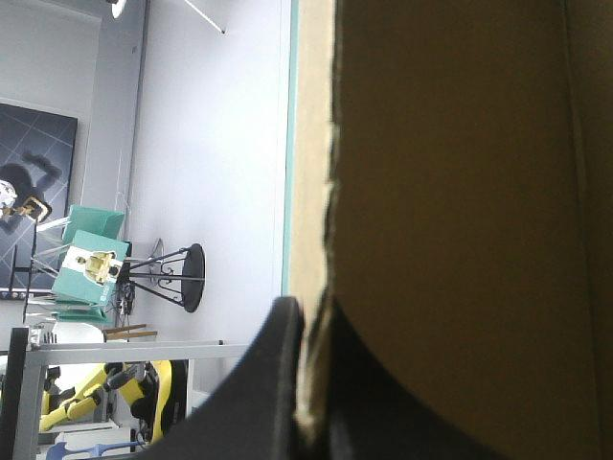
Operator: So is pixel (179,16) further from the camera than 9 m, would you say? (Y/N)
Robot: N
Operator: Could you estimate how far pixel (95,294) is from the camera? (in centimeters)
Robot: The camera is 301.8 cm from pixel (95,294).
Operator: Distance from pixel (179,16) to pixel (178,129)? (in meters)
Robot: Roughly 0.925 m in a straight line.
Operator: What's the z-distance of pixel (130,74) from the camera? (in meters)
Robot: Looks like 4.201 m.
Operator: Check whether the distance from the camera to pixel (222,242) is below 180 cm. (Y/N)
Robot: N
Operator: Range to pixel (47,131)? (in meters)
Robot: About 3.898 m from the camera.
